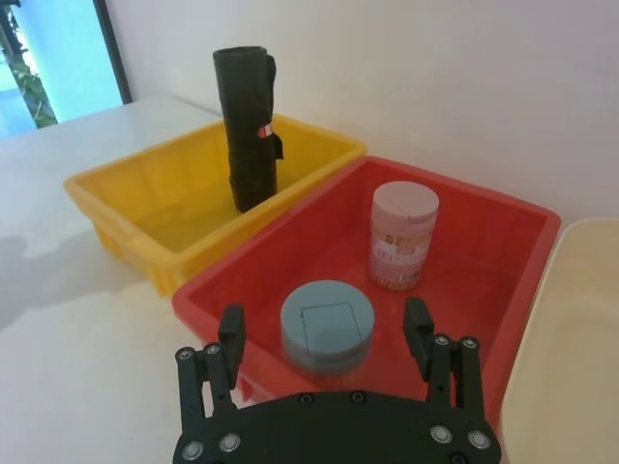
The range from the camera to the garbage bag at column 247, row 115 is 0.34 metres.
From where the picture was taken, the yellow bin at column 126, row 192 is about 0.38 metres away.
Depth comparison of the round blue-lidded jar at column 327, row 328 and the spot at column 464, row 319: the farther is the spot at column 464, row 319.
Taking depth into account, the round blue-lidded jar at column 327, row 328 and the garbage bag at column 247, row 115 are 0.22 metres apart.
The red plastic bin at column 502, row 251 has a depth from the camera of 0.33 metres.
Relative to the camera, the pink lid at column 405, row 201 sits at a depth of 0.28 metres.
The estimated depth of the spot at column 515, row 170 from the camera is 0.38 metres.
